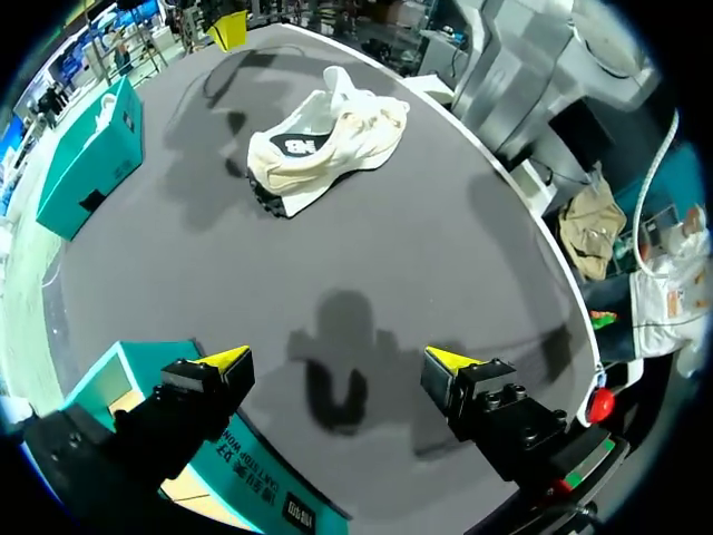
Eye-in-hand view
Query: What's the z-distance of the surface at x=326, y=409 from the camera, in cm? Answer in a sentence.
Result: That's 25.6 cm.
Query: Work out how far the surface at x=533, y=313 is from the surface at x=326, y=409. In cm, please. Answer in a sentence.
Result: It's about 36.8 cm.
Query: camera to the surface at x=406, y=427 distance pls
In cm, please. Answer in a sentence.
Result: I'd estimate 25.7 cm.
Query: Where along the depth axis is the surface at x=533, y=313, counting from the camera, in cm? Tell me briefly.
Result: Roughly 31.5 cm from the viewpoint.
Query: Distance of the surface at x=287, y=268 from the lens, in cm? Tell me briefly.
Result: Maybe 29.7 cm.
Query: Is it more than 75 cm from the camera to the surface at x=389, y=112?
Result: no
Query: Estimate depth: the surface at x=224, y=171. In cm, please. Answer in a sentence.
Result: Its depth is about 32.6 cm.
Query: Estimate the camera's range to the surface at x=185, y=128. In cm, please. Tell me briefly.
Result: Approximately 34.7 cm.
